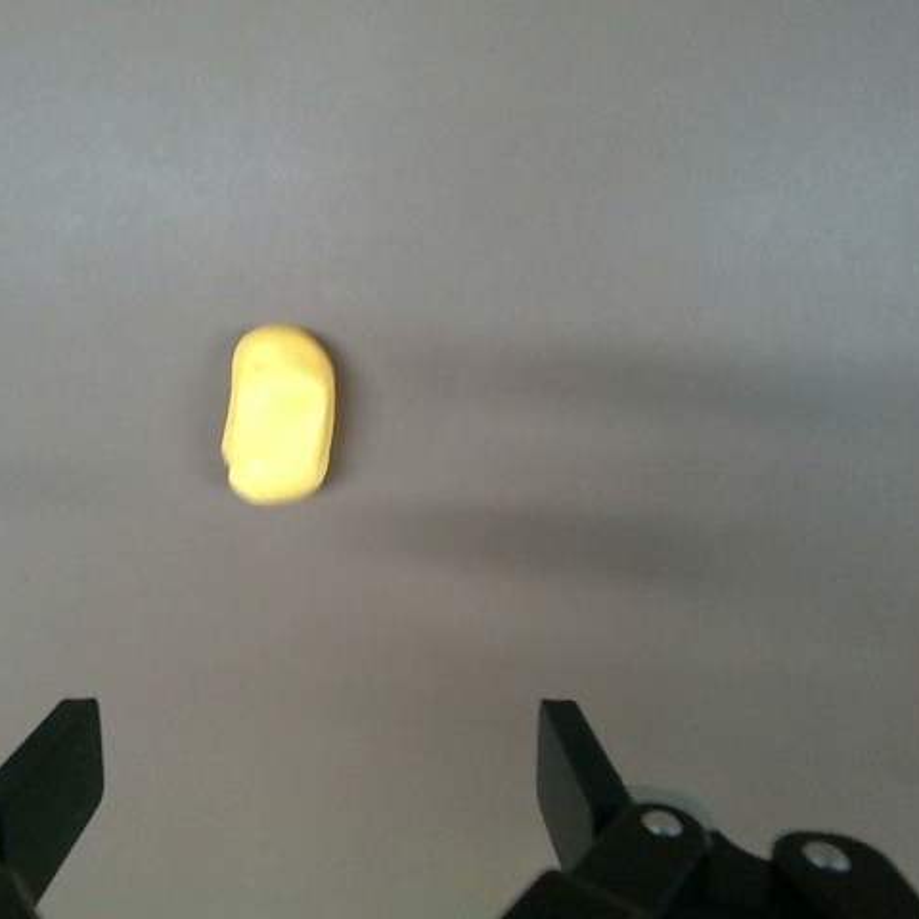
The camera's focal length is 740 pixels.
Looking down the gripper's axis, how far ahead of the tips is the small oblong pale yellow potato seen at (x=282, y=381)? In millimetres, please. around 213 mm
Should the arm shift up or down, in the image from its camera, to be aimed at the small oblong pale yellow potato seen at (x=282, y=381)? up
right of the claw: the small oblong pale yellow potato seen at (x=282, y=381)? no
